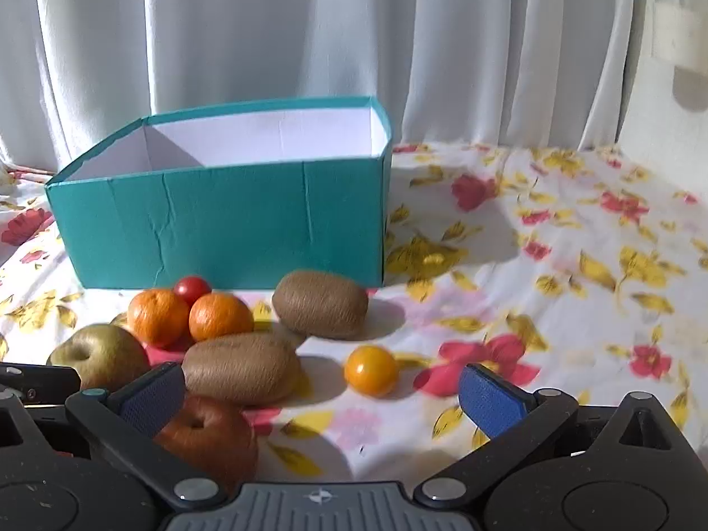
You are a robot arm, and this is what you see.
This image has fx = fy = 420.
[request] Would you mind estimating how wide the cherry tomato at (372, 370) is? Round it.
[reply] 3 centimeters.
[request] Which one is closer up, the greenish apple at (106, 354) or the small orange fruit at (218, 314)?
[reply] The greenish apple.
